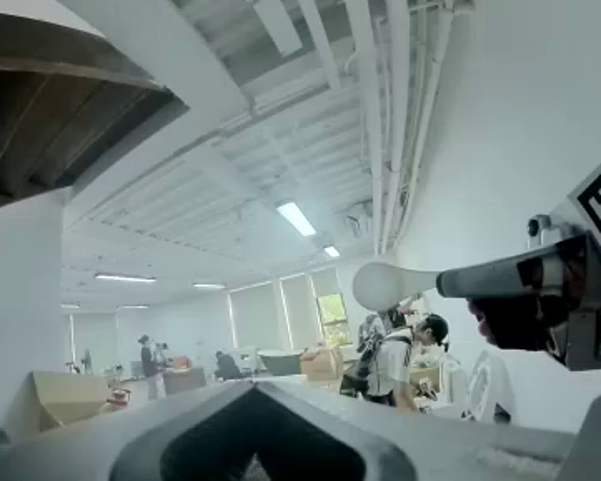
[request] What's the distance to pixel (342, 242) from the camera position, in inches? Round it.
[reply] That's 192 in.
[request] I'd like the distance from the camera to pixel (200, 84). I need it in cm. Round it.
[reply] Close to 102 cm.
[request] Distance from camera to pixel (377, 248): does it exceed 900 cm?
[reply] No.
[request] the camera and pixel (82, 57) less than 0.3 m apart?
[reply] No.
